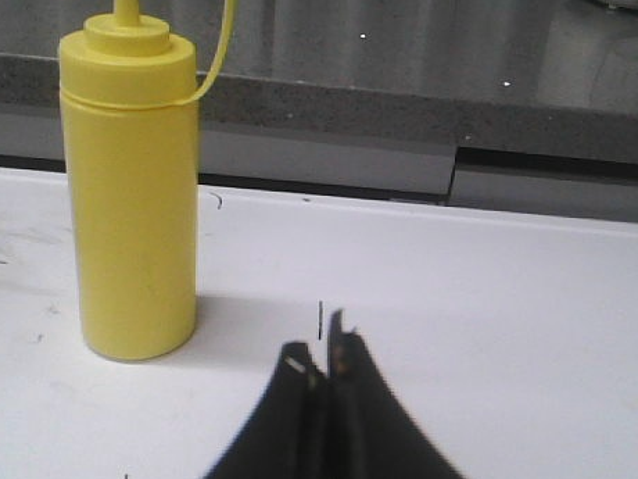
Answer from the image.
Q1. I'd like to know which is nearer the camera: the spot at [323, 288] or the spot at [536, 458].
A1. The spot at [536, 458].

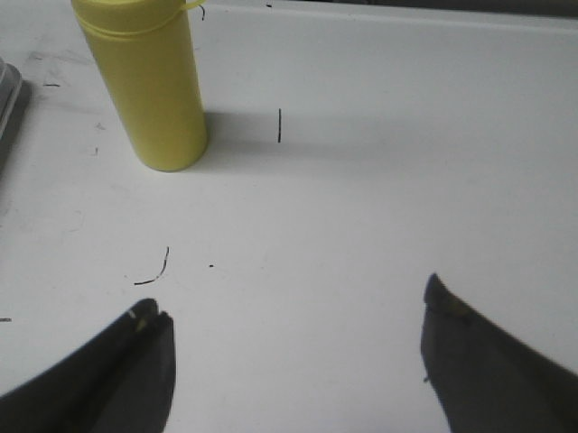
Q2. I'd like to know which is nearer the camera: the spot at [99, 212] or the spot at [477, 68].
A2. The spot at [99, 212].

